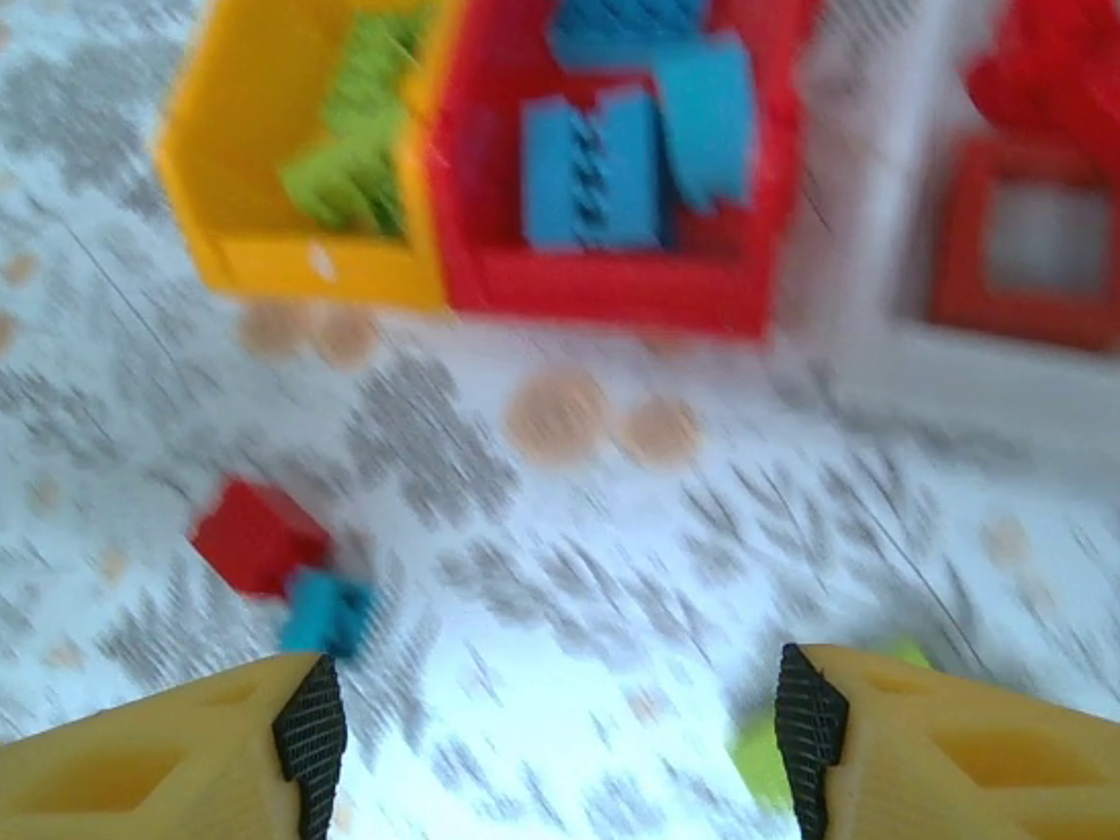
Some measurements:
Estimate the distance between the camera and the small blue brick seen at (328,605). I need it in centimeters.
=> 28.7 cm
Determine the physical width of the red plastic brick seen at (254,536). I need it in centimeters.
=> 4.2 cm
In this picture, how far from the camera is the red plastic brick seen at (254,536)? I need it in centimeters.
=> 30.3 cm
